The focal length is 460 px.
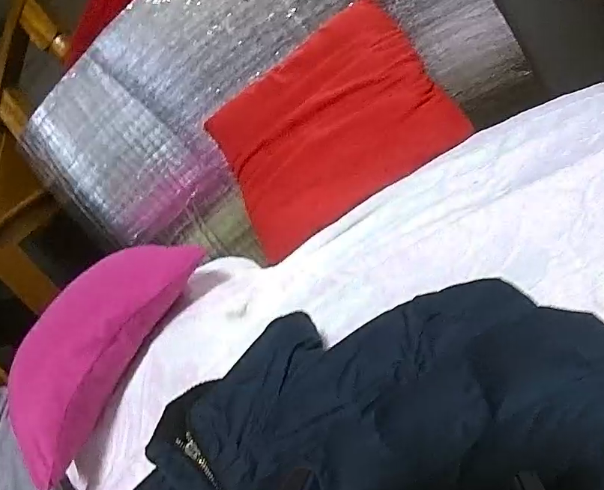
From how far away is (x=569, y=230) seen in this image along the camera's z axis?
280 millimetres

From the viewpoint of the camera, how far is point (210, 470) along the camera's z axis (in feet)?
0.950

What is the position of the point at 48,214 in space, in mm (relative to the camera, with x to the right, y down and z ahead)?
(-598, -105, 967)

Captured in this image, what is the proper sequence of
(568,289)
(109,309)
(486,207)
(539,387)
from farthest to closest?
(109,309), (486,207), (568,289), (539,387)

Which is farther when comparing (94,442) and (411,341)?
(94,442)

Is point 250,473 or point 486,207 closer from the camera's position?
point 250,473

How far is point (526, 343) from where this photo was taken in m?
0.174

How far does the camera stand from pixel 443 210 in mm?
432

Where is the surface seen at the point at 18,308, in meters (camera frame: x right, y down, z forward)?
(-0.642, 0.094, 0.885)

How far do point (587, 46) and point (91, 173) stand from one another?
1.030m

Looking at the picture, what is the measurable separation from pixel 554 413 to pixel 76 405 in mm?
565

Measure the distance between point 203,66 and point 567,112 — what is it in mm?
657

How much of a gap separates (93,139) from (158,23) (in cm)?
27.6

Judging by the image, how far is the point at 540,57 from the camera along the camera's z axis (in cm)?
73.1

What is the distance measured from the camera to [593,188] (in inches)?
11.82

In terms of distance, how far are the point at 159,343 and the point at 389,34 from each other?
23.15 inches

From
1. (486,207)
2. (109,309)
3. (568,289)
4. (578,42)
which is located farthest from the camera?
(578,42)

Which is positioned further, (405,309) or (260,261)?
(260,261)

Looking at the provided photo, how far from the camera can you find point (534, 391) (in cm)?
14.8

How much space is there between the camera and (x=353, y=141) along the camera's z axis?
680 mm

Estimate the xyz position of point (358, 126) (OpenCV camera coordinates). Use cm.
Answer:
(7.8, -18.3, 68.3)

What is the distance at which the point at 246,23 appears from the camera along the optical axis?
2.623 ft

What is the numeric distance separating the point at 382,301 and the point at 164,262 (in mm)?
322
